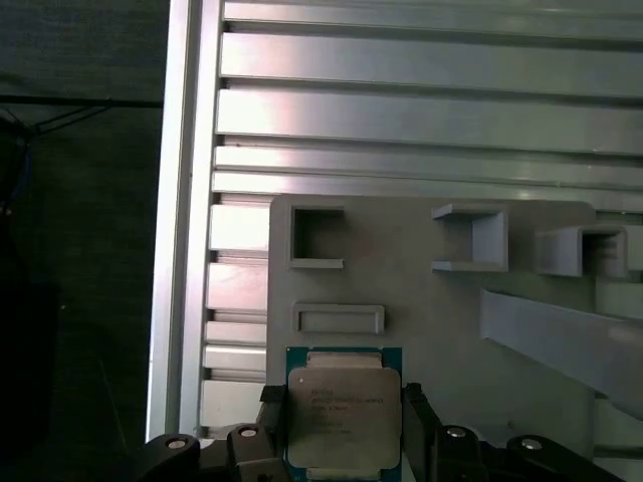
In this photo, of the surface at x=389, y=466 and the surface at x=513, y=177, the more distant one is the surface at x=513, y=177.
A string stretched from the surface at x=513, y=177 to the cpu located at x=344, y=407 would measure 20.5 centimeters.
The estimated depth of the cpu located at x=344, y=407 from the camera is 15.0 centimeters.
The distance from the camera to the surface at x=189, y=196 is 27.7 centimeters.
